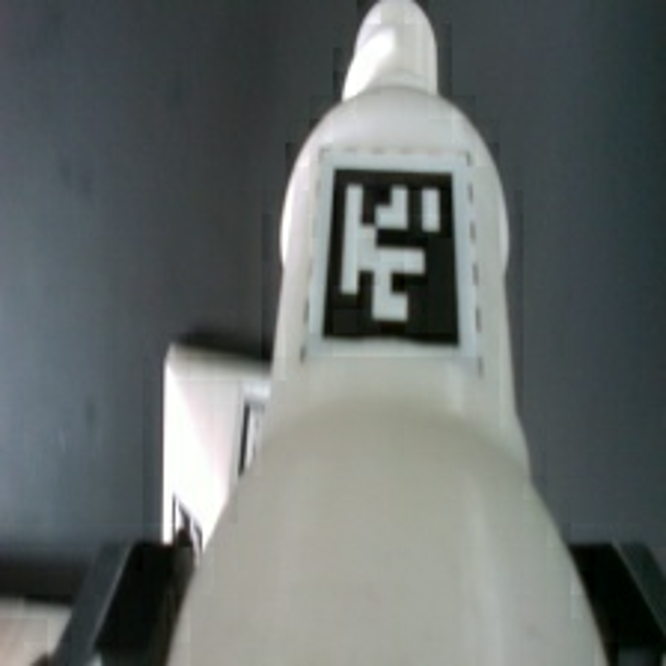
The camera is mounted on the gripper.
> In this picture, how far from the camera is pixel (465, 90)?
188 mm
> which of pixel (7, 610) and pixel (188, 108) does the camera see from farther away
pixel (7, 610)
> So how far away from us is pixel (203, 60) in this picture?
180 mm
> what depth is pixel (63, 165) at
184 mm
